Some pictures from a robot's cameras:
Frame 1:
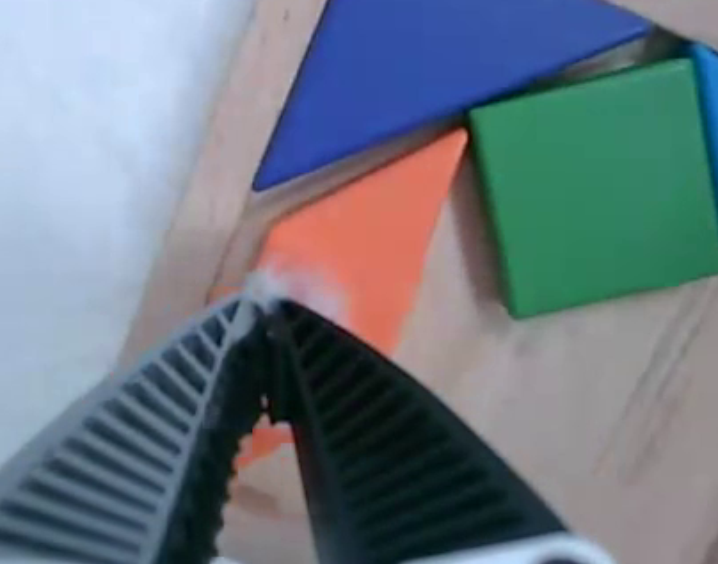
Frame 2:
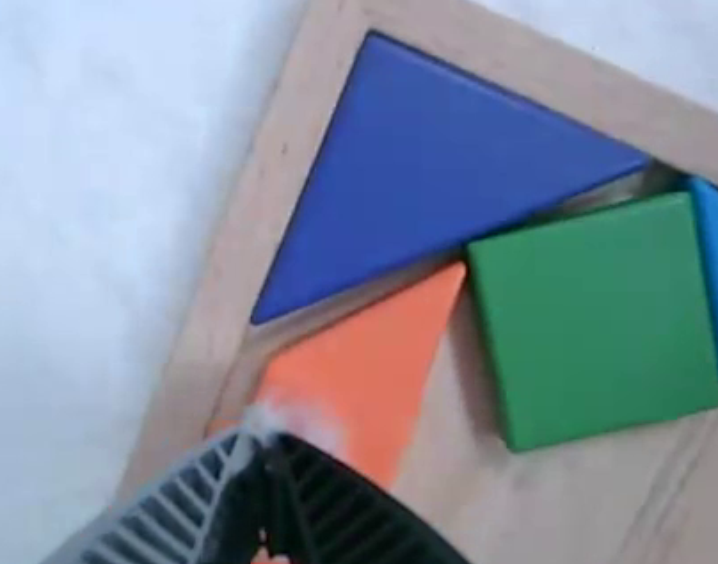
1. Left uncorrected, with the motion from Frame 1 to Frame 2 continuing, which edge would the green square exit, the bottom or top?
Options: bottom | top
bottom
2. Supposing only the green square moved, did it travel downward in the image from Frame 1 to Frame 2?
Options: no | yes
yes
